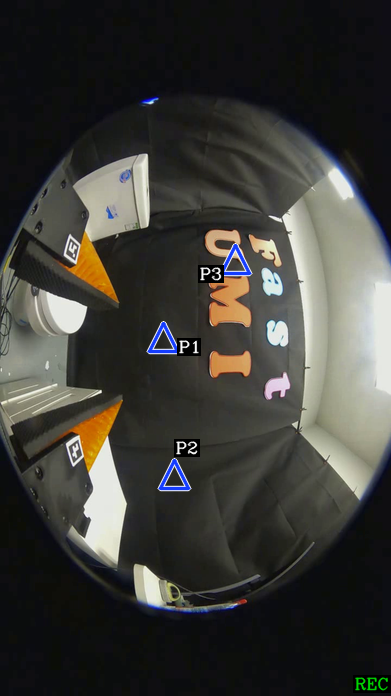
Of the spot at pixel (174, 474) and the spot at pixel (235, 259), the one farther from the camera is the spot at pixel (235, 259).
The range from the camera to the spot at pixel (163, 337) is 1.16 m.
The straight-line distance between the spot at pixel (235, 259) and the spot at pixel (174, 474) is 1.65 m.
